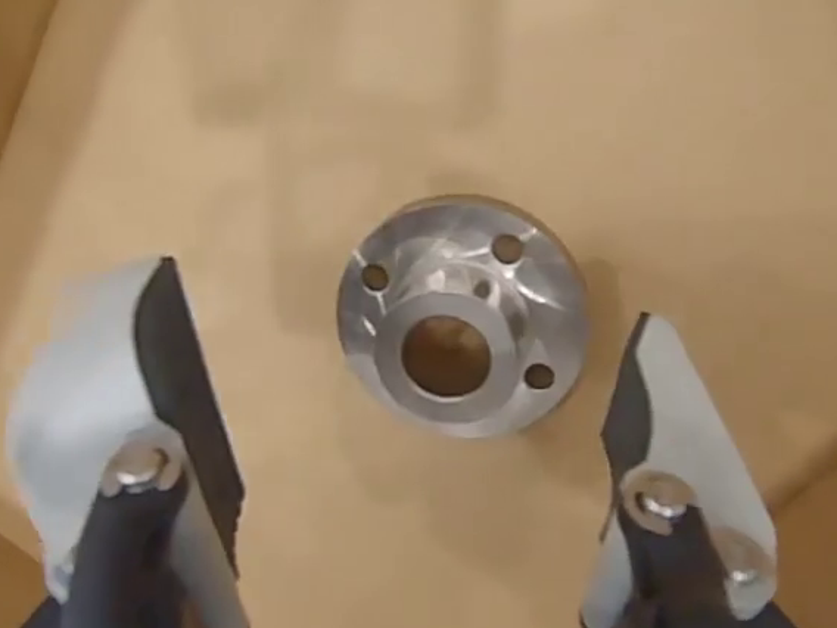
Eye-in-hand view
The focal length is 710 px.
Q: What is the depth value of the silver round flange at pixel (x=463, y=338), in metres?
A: 0.152m, roughly.
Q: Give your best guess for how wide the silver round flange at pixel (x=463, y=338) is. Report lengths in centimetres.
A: 5.1cm, roughly.
